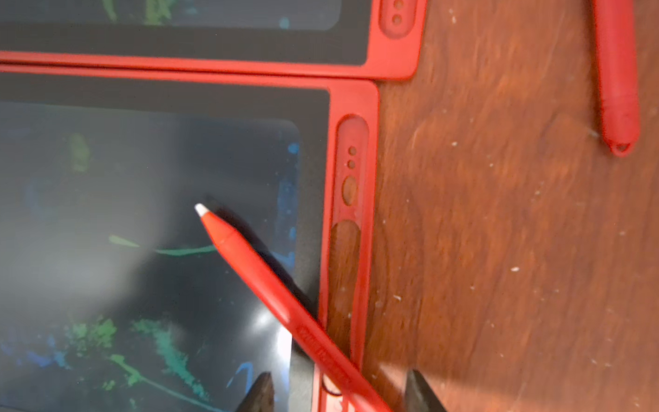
* **distant one of the point at (x=55, y=382), the point at (x=387, y=389):** The point at (x=55, y=382).
* **greater camera distance (the point at (x=65, y=347), the point at (x=395, y=48)):** The point at (x=65, y=347).
* **the point at (x=429, y=180) depth from viewpoint:** 10 centimeters.
